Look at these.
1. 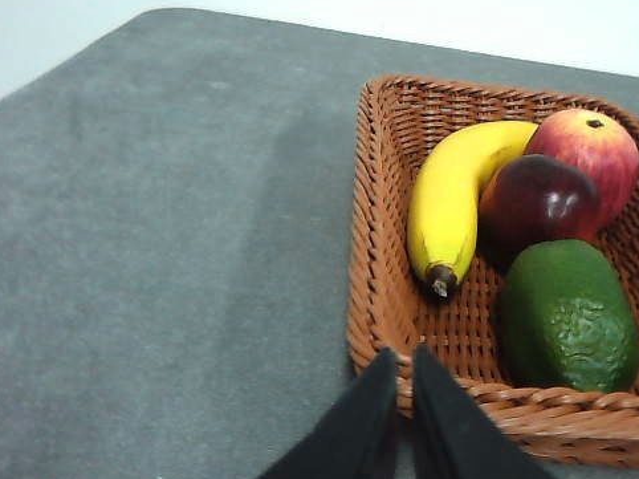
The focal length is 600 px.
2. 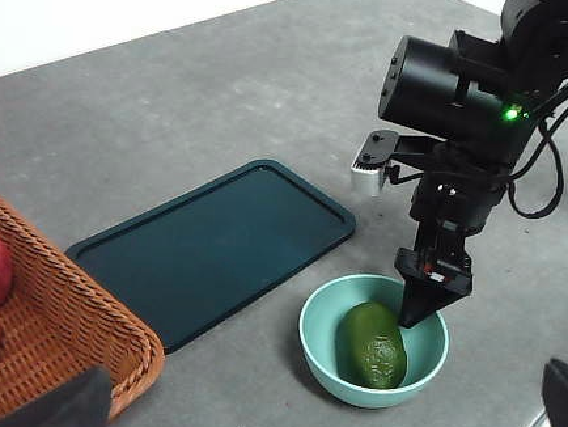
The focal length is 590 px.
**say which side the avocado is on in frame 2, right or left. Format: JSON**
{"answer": "right"}

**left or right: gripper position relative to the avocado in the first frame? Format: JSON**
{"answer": "left"}

